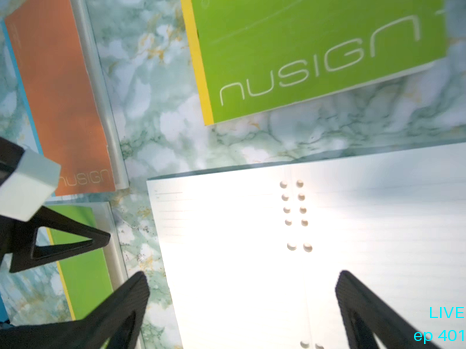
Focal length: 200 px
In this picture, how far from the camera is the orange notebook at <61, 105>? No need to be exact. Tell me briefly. Roughly 22 cm from the viewpoint.
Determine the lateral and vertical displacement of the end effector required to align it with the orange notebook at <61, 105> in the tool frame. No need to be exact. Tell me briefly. That's 20 cm to the left and 5 cm up.
